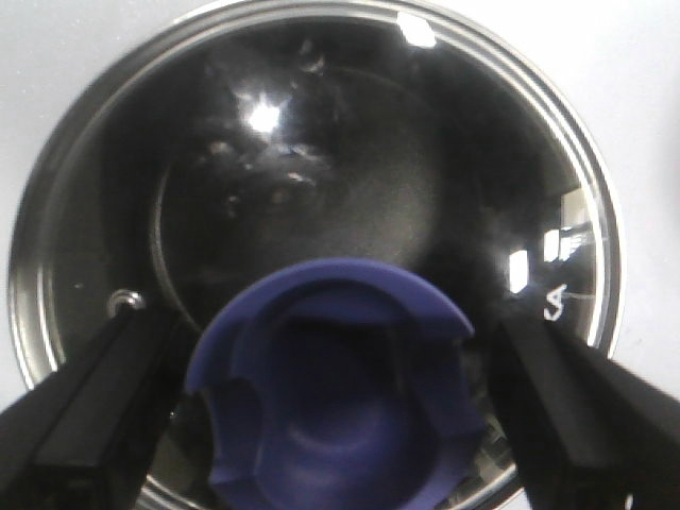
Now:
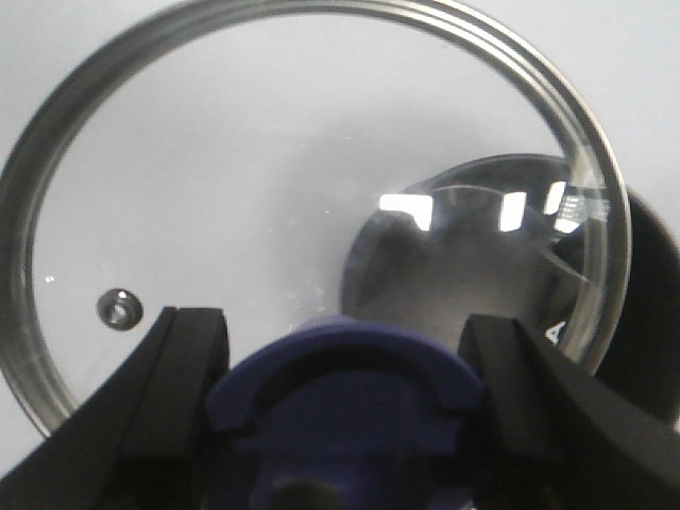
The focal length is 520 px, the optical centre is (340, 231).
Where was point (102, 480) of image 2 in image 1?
on the gripper
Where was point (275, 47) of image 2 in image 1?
out of view
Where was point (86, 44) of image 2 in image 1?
out of view
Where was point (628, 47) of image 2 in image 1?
out of view
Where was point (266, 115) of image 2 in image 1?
out of view
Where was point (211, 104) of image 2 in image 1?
out of view
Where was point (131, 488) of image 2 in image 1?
on the gripper
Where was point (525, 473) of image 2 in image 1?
on the gripper
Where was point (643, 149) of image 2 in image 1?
out of view
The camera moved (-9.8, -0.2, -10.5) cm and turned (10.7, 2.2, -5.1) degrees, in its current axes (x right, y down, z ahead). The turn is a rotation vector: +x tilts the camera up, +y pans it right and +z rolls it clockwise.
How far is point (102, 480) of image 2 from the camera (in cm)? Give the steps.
Match in image 1: it moves with the camera, so can't triangulate
Depth by eye ≈ 6.8 cm
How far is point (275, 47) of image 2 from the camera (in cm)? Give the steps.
Match in image 1: out of view, so can't triangulate
Depth by eye ≈ 31.2 cm
